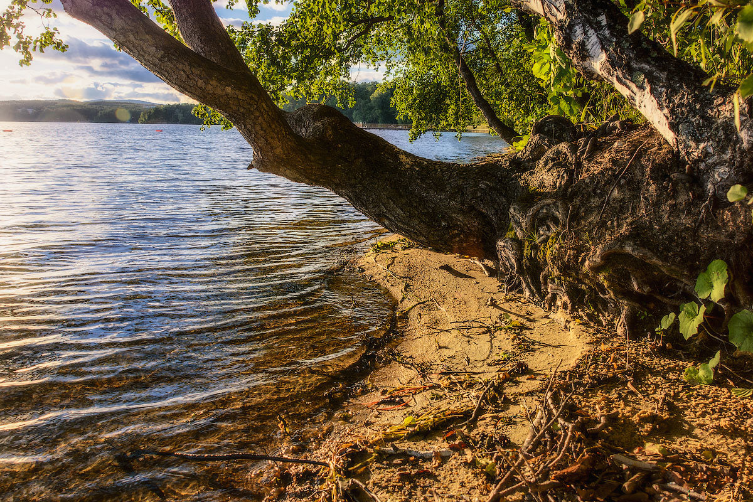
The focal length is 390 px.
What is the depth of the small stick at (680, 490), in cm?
202.9
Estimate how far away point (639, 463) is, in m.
2.229
